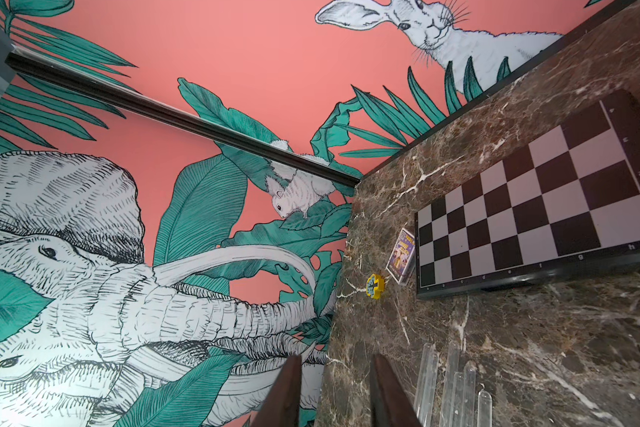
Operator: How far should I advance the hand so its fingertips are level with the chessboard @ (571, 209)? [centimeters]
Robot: 15.2 centimeters
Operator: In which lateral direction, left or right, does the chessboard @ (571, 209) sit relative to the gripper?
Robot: Right
